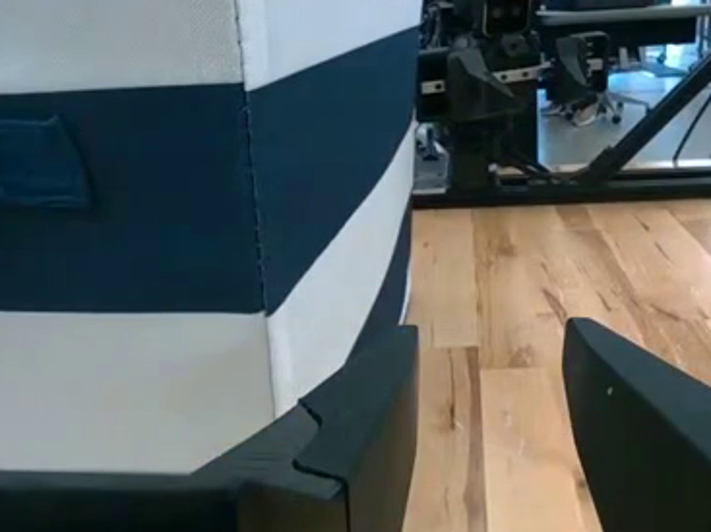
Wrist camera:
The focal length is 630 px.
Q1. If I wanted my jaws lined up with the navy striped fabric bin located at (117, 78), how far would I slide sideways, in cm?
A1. 9.3 centimetres to the left

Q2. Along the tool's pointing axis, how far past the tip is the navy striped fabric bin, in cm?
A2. 6.6 centimetres

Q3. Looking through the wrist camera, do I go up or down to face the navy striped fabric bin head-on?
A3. up

